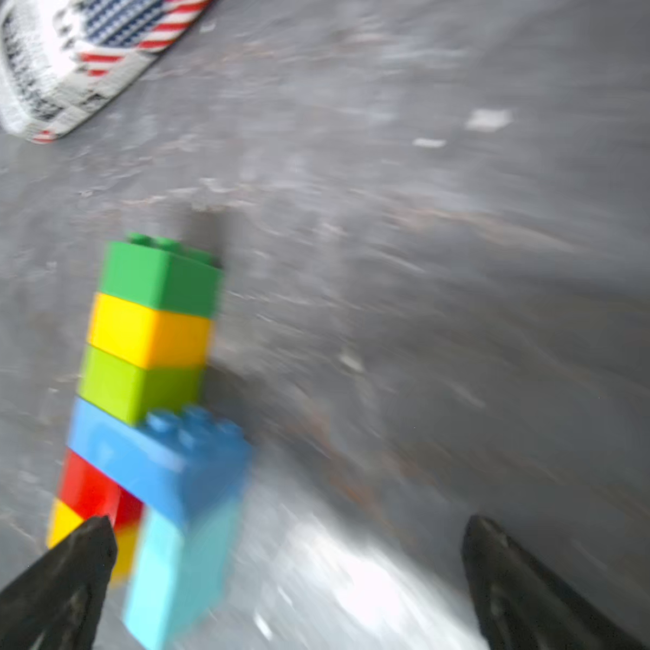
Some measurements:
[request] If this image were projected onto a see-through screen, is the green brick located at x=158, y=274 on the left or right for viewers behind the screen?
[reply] right
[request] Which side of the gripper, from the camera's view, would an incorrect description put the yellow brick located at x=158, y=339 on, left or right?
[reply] right
